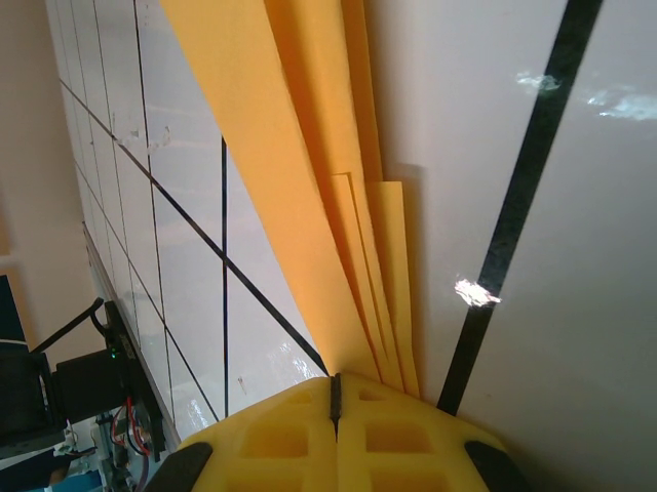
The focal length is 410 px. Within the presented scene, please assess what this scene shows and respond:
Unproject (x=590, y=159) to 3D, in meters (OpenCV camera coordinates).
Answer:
(0.031, -0.011, 0.048)

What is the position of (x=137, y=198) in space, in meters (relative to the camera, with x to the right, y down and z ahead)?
(-0.124, -0.034, 0.262)

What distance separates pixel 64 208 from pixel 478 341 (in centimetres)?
68.5

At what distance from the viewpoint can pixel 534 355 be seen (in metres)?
0.058

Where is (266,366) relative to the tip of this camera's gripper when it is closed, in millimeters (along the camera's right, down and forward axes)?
(-24, 6, 48)

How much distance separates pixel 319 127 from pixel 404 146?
0.053ft

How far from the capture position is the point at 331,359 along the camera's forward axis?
95 mm

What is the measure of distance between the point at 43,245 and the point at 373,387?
2.268ft

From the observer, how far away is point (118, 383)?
402mm

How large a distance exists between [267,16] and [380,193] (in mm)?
37

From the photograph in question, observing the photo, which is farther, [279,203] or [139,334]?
[139,334]

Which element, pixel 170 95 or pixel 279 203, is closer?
pixel 279 203

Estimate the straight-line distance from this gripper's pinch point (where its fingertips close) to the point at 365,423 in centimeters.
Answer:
2.5

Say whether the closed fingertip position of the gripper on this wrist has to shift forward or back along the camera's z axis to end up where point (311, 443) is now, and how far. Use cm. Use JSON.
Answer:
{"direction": "back", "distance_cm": 2.9}

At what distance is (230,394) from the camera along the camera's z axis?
0.590ft

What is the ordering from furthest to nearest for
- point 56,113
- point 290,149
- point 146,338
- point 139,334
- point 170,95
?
1. point 56,113
2. point 139,334
3. point 146,338
4. point 170,95
5. point 290,149

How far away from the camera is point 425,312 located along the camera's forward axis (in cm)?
7.4

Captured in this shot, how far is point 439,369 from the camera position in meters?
0.074

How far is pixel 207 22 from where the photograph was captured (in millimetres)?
87

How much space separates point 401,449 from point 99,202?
1.440 feet

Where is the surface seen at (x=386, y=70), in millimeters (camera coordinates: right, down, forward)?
(10, -31, 70)

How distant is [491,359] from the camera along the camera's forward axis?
0.064 metres

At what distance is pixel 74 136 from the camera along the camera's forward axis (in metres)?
0.503

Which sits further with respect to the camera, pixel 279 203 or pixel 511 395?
pixel 279 203

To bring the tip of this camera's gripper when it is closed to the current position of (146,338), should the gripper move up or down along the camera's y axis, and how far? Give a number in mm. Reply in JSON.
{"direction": "down", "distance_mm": 41}

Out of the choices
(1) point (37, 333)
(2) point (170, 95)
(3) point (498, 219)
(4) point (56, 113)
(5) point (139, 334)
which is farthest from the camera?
(1) point (37, 333)

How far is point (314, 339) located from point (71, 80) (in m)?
0.458
